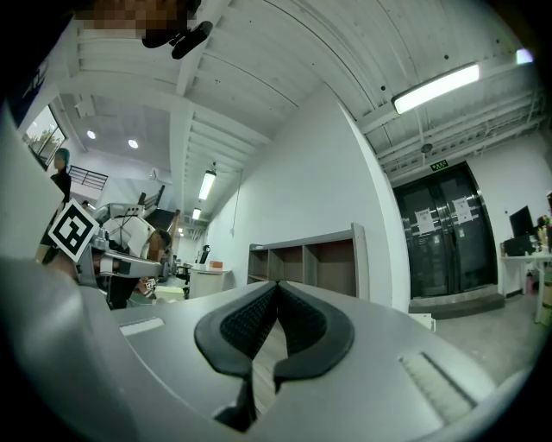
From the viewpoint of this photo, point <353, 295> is 46.1 centimeters away.
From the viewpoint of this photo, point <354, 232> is 42.7 centimeters away.
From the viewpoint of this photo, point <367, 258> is 46.2 centimeters away.
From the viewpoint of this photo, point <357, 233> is 44.1 centimeters away.
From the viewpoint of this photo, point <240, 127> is 141.3 centimeters away.
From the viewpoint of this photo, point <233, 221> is 207.2 centimeters away.
